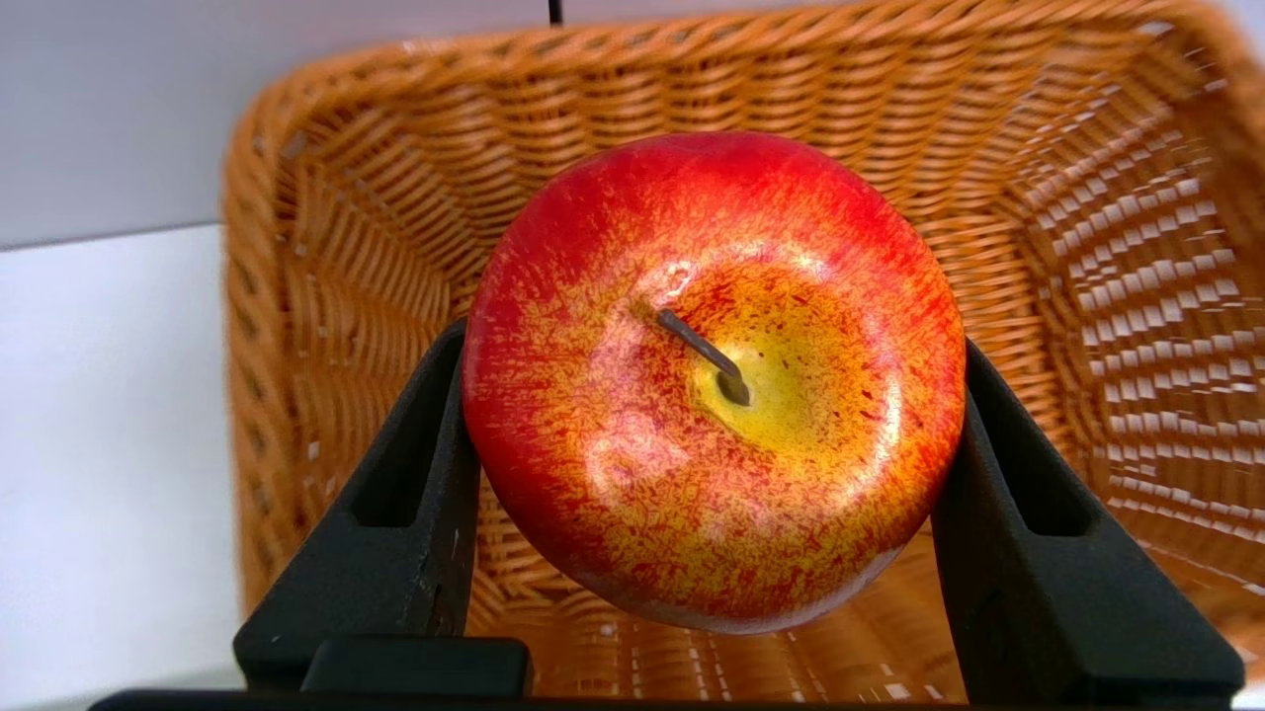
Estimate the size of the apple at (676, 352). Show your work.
Physical span ≈ 6.9 cm
Edges: (502, 239), (927, 515)
Span in pixels = √((927 − 502)² + (515 − 239)²) = 507 px
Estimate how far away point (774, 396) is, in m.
0.083
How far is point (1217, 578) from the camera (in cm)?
18.3
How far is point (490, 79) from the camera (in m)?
0.174
